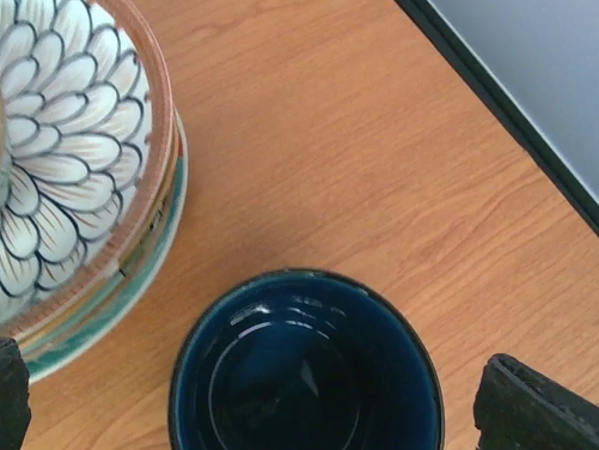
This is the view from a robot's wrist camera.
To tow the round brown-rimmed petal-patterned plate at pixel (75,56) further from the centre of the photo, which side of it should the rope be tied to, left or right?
Left
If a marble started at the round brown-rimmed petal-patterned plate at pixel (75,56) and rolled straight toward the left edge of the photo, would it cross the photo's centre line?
No
